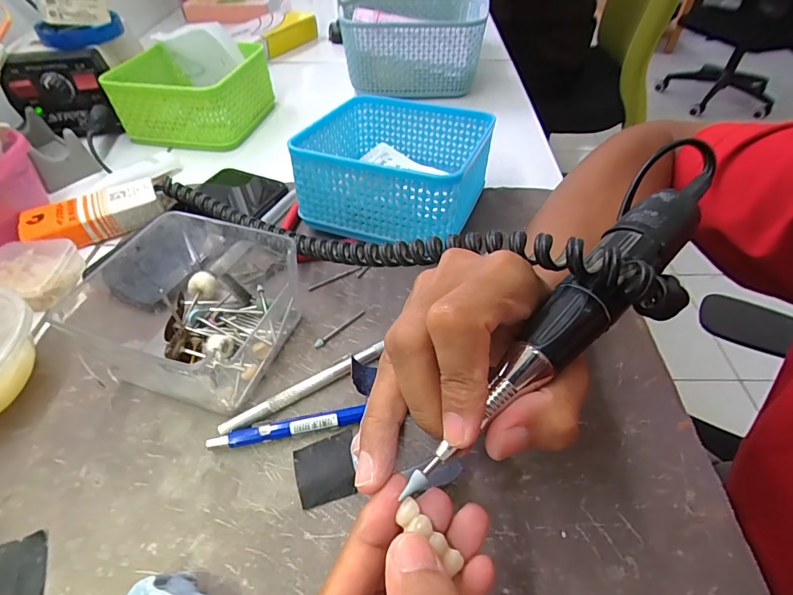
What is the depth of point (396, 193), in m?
0.308
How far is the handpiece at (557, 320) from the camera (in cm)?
16.9
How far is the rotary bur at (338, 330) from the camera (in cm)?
28.1
